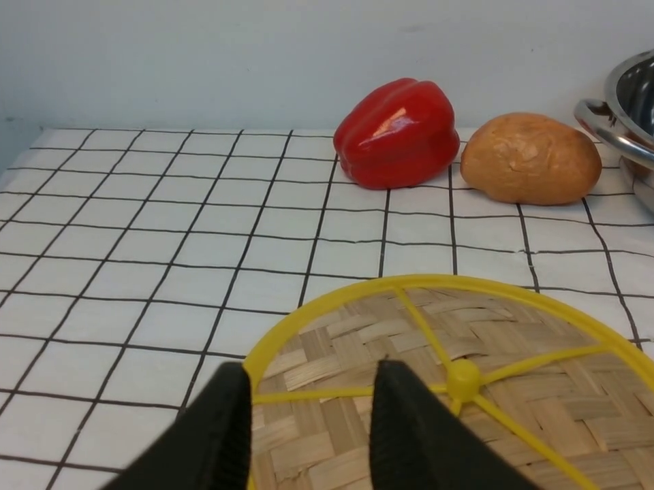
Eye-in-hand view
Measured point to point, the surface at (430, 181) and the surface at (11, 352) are 29.5 centimetres apart.
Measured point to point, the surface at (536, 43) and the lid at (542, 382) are 29.6 centimetres apart.
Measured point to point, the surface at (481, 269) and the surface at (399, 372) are 27.6 centimetres apart.
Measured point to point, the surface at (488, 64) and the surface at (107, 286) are 33.3 centimetres apart.
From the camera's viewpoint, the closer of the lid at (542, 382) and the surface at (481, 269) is the lid at (542, 382).
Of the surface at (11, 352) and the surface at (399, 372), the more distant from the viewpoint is the surface at (11, 352).
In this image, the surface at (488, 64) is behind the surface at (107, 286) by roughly 12.9 centimetres.
